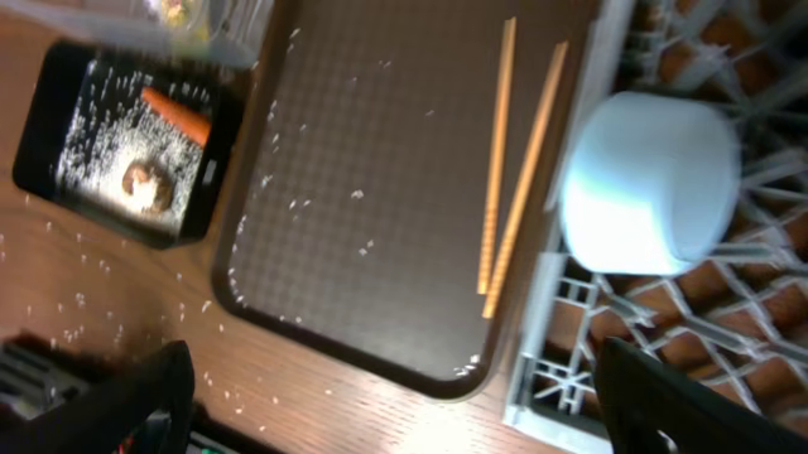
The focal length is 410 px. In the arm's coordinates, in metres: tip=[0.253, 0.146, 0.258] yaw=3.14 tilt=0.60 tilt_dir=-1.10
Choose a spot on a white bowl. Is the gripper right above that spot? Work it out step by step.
White bowl: at (652, 177)
Where the gripper would land: (493, 296)
Error right in the image ≈ 0.092 m
Error up in the image ≈ 0.071 m
Image right, in the arm's axes = (cos(yaw), sin(yaw)) = (cos(3.14), sin(3.14)) = (-1.000, 0.002)
Image up, in the arm's axes = (-sin(yaw), cos(yaw)) = (-0.002, -1.000)
Move = error right · image right + error up · image up = 0.092 · (-1.000, 0.002) + 0.071 · (-0.002, -1.000) = (-0.092, -0.071) m
Target = tip + move = (0.253, 0.146) + (-0.092, -0.071) = (0.161, 0.075) m
Length of the move = √((-0.092)² + (-0.071)²) = 0.116 m
Lined up (within 0.02 m)? 0.116 ≥ 0.02, so no
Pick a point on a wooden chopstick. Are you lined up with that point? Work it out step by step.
Wooden chopstick: at (557, 63)
Where the gripper would land: (493, 296)
Error right in the image ≈ 0.056 m
Error up in the image ≈ 0.194 m
Image right, in the arm's axes = (cos(yaw), sin(yaw)) = (cos(3.14), sin(3.14)) = (-1.000, 0.002)
Image up, in the arm's axes = (-sin(yaw), cos(yaw)) = (-0.002, -1.000)
Move = error right · image right + error up · image up = 0.056 · (-1.000, 0.002) + 0.194 · (-0.002, -1.000) = (-0.056, -0.194) m
Target = tip + move = (0.253, 0.146) + (-0.056, -0.194) = (0.197, -0.048) m
Length of the move = √((-0.056)² + (-0.194)²) = 0.202 m
Lined up (within 0.02 m)? 0.202 ≥ 0.02, so no
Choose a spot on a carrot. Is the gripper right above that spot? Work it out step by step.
Carrot: at (190, 121)
Where the gripper would land: (493, 296)
Error right in the image ≈ -0.303 m
Error up in the image ≈ 0.172 m
Image right, in the arm's axes = (cos(yaw), sin(yaw)) = (cos(3.14), sin(3.14)) = (-1.000, 0.002)
Image up, in the arm's axes = (-sin(yaw), cos(yaw)) = (-0.002, -1.000)
Move = error right · image right + error up · image up = -0.303 · (-1.000, 0.002) + 0.172 · (-0.002, -1.000) = (0.303, -0.173) m
Target = tip + move = (0.253, 0.146) + (0.303, -0.173) = (0.556, -0.027) m
Length of the move = √(0.303² + (-0.173)²) = 0.349 m
Lined up (within 0.02 m)? 0.349 ≥ 0.02, so no
